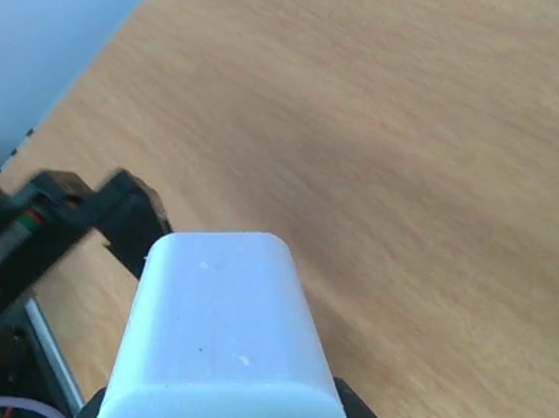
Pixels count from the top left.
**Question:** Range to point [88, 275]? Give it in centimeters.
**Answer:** 43.8

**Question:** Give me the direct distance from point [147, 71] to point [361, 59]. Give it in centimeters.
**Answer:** 22.1

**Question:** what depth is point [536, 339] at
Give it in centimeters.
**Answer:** 26.6

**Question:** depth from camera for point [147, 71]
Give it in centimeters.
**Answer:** 51.9

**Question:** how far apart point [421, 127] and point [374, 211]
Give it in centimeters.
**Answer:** 5.9

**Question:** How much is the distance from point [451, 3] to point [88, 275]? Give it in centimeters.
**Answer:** 32.6

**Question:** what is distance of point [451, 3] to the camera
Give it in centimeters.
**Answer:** 37.4

